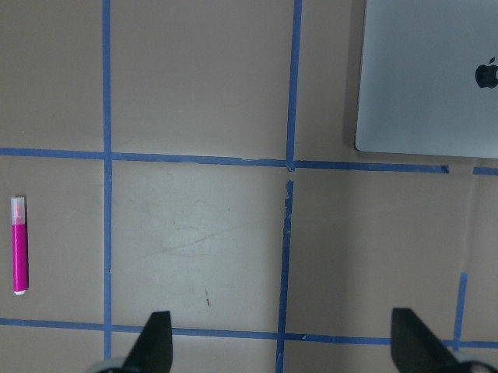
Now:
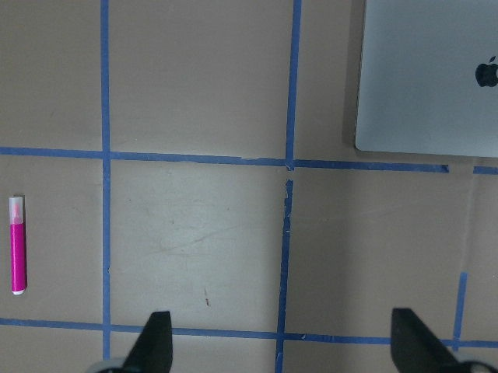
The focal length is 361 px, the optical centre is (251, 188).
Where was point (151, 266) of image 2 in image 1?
[152, 267]
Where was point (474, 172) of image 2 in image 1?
[474, 172]
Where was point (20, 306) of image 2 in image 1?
[21, 306]
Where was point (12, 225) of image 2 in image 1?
[14, 226]
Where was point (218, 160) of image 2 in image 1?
[219, 161]
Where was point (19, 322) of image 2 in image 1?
[20, 322]
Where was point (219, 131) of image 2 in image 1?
[220, 132]
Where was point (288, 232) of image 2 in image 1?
[288, 233]
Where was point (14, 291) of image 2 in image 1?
[15, 291]
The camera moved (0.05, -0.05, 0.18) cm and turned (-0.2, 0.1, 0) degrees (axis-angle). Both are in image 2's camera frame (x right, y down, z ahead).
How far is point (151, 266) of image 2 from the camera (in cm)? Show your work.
In image 1: (152, 267)
Lens distortion: small
Corrected for the turn = (152, 267) rotated by (0.2, -0.1, 0) degrees = (151, 266)
Disparity in x = 151 − 151 = 0 px, too small to triangulate
Depth ≈ 49.1 cm
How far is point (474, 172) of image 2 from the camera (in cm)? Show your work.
In image 1: (474, 172)
Lens distortion: small
Corrected for the turn = (474, 172) rotated by (0.2, -0.1, 0) degrees = (473, 171)
Disparity in x = 473 − 474 = -1 px, too small to triangulate
Depth ≈ 46.7 cm
